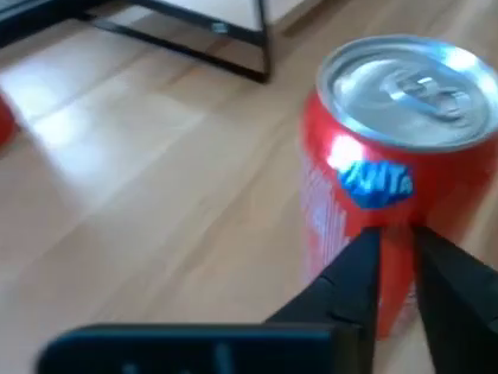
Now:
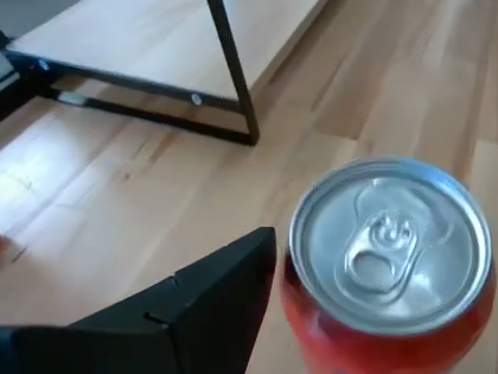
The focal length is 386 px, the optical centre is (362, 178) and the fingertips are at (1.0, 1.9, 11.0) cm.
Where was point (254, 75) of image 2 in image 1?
[278, 11]
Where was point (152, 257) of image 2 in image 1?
[152, 162]
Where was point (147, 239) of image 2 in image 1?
[152, 146]
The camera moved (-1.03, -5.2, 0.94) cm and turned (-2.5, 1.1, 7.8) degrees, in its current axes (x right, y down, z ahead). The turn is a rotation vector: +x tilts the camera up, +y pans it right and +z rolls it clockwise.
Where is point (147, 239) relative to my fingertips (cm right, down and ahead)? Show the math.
Match in image 1: (152, 146)
Lens distortion: small
Corrected for the turn = (152, 146) rotated by (2.5, -1.1, -7.8) degrees = (138, 158)
Shift in y = 158 - 239 = -81 px
Pixels from centre = 158 - 178 = -20 px
Depth = (focal length * move down - pixels from centre * move ahead) / shift = (386 * (-5.2) - (-20) * 0.94) / (-81) = (-2007.2 - (-18.8)) / (-81) = -1988.4 / (-81) = 24.5 cm
Right of the camera ~ -13.8 cm
Down from the camera ~ 3.9 cm
Offset = (right, down, depth) - fingertips = (-13.8, 3.9, 24.5) - (1.0, 1.9, 11.0) = (-14.8, 2.0, 13.5) cm
Between the fingers? no
